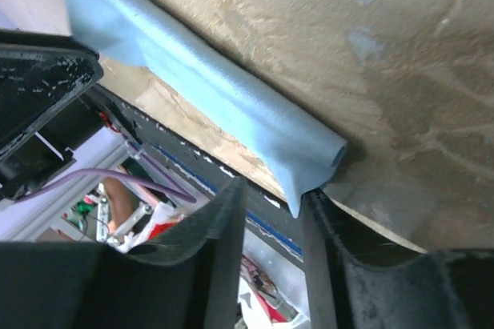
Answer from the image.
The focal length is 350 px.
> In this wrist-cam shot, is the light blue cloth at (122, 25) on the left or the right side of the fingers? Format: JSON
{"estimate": "left"}
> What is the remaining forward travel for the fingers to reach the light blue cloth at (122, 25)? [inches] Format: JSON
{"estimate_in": 1.8}
